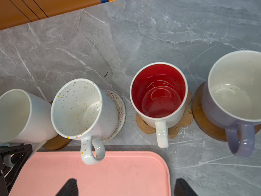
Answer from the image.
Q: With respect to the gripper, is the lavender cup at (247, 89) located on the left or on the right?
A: right
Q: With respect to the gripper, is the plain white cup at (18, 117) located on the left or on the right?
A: left
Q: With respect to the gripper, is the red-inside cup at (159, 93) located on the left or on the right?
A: right
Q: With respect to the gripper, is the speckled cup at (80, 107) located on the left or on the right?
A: left
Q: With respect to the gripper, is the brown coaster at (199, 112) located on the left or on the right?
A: right
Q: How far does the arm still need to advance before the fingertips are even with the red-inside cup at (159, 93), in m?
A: roughly 0.210 m
